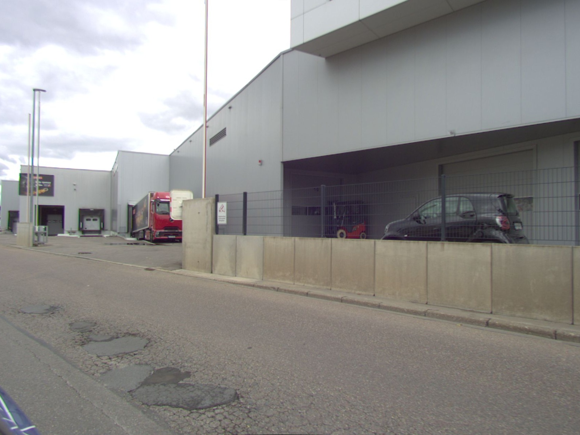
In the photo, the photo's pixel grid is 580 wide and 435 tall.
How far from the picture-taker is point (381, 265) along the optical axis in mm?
6762

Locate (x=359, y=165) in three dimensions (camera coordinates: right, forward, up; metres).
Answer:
(4.09, 21.34, 2.98)

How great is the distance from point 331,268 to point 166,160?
39.4 meters

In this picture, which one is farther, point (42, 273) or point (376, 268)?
point (42, 273)

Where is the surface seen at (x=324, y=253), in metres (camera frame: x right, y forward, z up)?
(0.72, 7.64, -0.73)

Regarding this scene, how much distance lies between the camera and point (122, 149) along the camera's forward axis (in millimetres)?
40536

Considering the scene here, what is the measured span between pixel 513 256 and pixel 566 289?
74 cm

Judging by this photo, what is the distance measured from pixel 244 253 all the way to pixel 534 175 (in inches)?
434

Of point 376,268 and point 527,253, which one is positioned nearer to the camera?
point 527,253

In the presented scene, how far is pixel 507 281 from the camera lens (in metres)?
5.47

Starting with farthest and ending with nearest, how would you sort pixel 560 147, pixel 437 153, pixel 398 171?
pixel 398 171, pixel 437 153, pixel 560 147

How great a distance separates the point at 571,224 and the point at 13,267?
17.8 m

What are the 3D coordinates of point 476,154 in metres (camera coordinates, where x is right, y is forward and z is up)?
(7.60, 14.87, 2.49)

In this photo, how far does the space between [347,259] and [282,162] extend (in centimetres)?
1089

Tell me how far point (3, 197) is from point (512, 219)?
275ft

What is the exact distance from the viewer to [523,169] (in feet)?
44.3

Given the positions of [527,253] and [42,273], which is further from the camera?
[42,273]

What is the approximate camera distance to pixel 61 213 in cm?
5861

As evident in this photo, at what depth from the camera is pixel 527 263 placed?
5.34 m

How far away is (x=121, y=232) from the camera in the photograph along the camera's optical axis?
40.5m

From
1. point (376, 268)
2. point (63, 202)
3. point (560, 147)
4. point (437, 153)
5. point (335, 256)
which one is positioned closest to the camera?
point (376, 268)

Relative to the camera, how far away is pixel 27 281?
8.57 meters

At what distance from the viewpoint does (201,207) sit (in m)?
10.4
